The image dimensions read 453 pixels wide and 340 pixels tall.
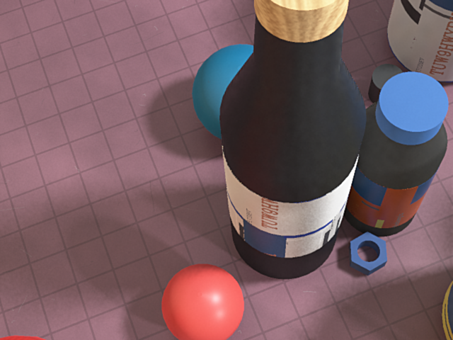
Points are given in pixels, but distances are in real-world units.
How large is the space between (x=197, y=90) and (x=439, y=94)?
144mm

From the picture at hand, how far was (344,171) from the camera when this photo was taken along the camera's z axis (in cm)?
32.2

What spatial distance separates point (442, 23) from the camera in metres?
0.426

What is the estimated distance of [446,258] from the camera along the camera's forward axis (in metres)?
0.437

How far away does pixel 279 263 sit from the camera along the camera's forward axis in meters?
0.411

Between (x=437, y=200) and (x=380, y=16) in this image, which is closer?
(x=437, y=200)

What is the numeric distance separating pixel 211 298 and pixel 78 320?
8.7cm

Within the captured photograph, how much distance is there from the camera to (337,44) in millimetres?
261

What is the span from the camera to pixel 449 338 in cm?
40.9

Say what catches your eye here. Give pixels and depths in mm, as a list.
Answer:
- nut (373, 244): 436 mm
- ball (202, 303): 390 mm

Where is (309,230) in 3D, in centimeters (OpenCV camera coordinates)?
(3.9, 2.8, 36.7)

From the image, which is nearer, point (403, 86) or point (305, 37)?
point (305, 37)

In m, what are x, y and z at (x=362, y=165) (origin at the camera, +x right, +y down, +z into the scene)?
(0.065, -0.002, 0.379)

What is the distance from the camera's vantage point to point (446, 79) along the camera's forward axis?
18.62 inches

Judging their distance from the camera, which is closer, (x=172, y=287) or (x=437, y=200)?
(x=172, y=287)

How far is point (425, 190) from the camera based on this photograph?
400mm

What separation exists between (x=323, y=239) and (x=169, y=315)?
86 mm

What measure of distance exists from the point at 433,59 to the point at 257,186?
18.4 cm
